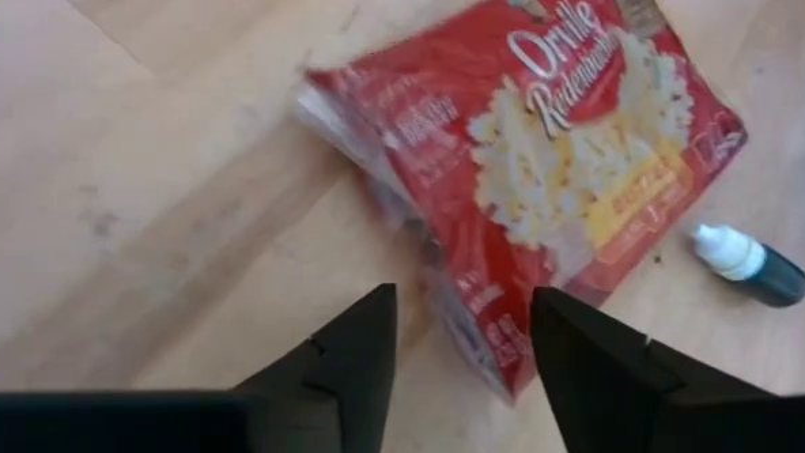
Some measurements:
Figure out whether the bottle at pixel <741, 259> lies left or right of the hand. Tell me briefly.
My answer: right.
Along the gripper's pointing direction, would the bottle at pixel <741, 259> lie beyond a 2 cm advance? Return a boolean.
True
